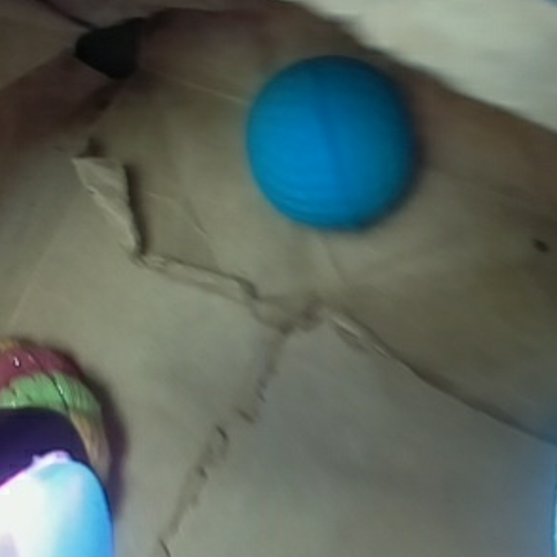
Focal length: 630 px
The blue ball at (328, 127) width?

About 38 mm, judging by the image.

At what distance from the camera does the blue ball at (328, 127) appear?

135 mm or so.

